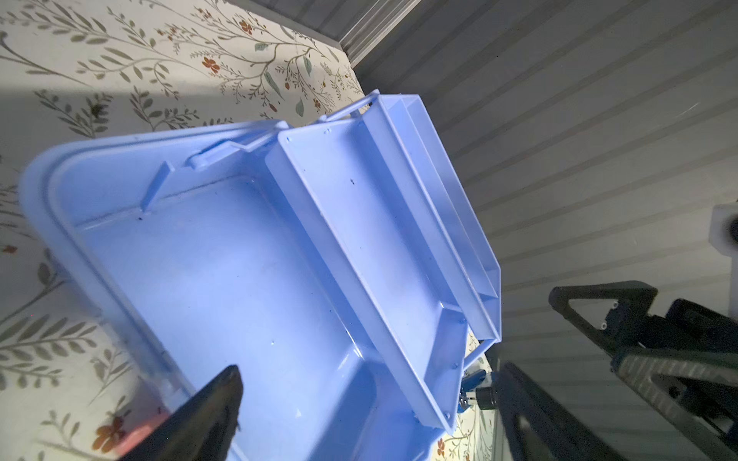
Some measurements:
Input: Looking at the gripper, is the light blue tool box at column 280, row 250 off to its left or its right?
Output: left
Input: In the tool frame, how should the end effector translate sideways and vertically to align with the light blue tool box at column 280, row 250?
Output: left 7.9 centimetres, down 3.4 centimetres
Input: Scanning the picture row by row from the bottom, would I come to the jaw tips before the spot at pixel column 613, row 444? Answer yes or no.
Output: no
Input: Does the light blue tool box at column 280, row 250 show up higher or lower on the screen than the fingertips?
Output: higher
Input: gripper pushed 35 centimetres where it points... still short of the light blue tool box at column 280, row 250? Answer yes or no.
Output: no
